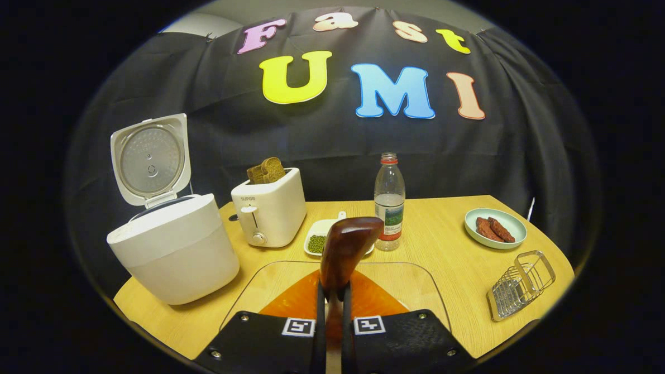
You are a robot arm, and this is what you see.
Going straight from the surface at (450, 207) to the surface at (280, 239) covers 21.5 in.
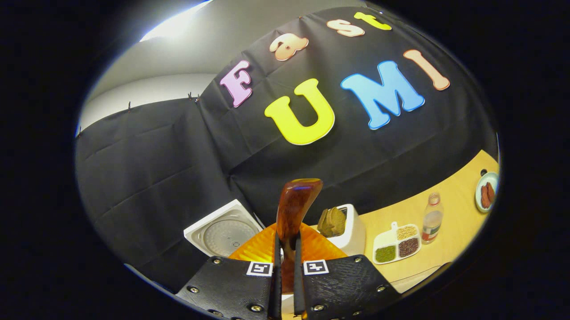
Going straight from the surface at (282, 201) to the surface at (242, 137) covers 35.2 in.
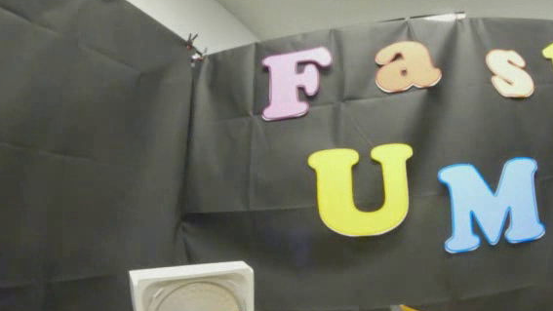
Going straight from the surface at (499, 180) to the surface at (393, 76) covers 22.8 in.
